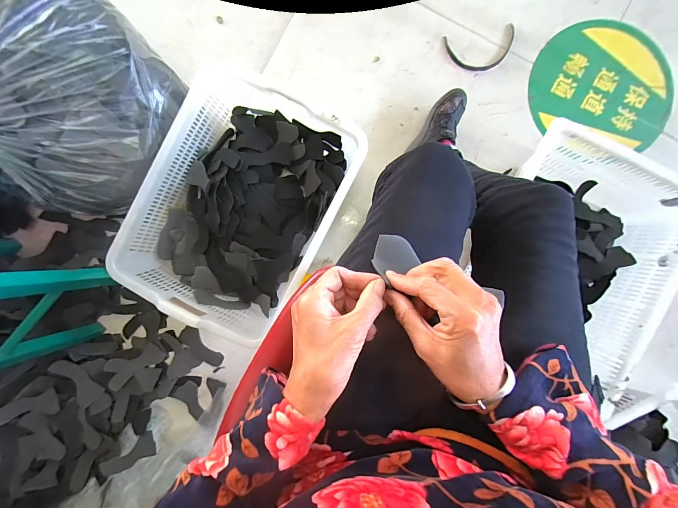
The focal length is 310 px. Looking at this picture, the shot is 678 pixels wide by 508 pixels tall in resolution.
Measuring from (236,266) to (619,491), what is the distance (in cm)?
71.8

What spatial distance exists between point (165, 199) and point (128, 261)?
6.51 inches

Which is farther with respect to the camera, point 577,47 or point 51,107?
point 577,47

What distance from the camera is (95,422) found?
30.01 inches

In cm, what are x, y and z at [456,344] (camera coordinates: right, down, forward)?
(9.1, 7.0, 23.5)

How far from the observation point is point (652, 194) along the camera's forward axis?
69.3 centimetres

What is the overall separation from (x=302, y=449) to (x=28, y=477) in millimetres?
912

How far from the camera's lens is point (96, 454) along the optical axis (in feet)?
2.488

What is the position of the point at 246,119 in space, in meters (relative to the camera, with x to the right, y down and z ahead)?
(-0.239, -0.349, 0.789)

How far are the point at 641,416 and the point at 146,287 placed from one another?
1121mm

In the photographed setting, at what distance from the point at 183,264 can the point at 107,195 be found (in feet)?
0.716

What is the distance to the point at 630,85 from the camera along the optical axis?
0.797 meters

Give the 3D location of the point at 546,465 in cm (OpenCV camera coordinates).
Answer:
(16.1, 16.4, 23.7)

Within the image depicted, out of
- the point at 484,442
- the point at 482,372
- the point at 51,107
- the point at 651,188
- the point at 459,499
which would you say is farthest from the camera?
the point at 651,188

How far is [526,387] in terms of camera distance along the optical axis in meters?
0.249

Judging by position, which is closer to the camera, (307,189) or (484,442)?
(484,442)

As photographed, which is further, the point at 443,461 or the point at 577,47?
the point at 577,47

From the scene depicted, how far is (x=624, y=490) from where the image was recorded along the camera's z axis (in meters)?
0.229

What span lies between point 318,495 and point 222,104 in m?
0.811

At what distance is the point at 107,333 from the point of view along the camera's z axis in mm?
814

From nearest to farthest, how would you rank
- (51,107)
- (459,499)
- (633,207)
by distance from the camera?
(459,499)
(51,107)
(633,207)

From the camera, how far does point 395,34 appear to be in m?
0.822

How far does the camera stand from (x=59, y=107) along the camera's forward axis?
594mm
